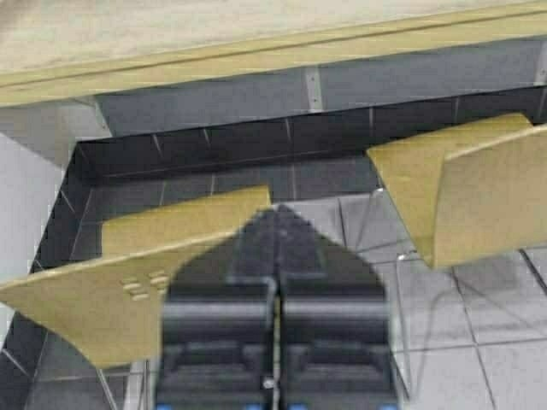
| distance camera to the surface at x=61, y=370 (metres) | 1.40 |
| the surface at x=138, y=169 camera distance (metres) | 1.85 |
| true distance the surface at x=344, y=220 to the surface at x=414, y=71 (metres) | 0.49 |
